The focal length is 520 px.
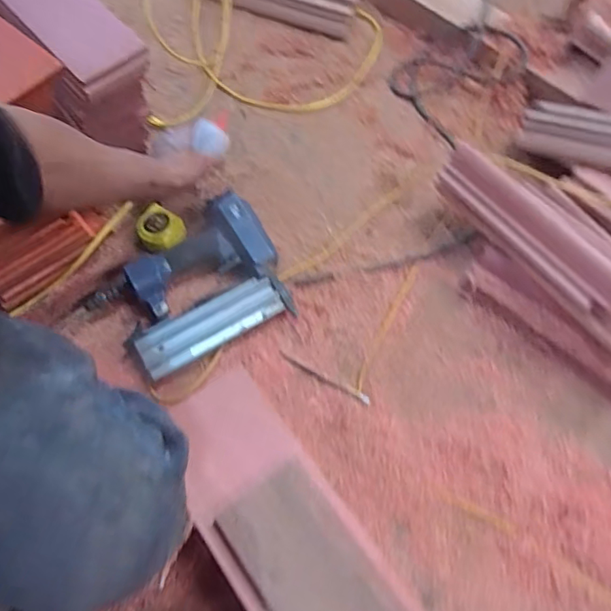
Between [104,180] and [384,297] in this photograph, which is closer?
[104,180]

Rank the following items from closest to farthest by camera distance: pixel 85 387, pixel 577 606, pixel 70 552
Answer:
pixel 70 552
pixel 85 387
pixel 577 606

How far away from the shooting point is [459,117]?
37.45 inches

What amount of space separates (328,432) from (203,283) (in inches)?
10.73

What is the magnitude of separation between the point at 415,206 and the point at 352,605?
1.935 ft

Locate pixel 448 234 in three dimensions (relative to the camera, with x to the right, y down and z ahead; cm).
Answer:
(22.4, -11.2, 83.5)

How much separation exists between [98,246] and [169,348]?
20.7cm

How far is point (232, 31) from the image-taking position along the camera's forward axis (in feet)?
3.240

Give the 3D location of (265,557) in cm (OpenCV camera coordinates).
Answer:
(-3.9, 24.0, 50.1)

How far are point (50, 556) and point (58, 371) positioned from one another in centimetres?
11.4

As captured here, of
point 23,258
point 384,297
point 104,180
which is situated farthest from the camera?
point 384,297

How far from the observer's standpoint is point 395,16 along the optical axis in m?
1.018

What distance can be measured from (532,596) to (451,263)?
43.1 cm

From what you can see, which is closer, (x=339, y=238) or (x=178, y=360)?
(x=178, y=360)

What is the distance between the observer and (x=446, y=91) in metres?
0.957

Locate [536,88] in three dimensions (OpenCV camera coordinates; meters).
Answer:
(0.405, -0.382, 0.939)

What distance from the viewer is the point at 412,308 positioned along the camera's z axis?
30.23 inches

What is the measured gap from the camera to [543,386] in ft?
2.420

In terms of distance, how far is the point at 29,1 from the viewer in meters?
0.681

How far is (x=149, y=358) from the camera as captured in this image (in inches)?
26.35

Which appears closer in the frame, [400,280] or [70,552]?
[70,552]

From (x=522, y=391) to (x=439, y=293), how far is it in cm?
17.3

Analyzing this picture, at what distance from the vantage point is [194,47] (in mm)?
941
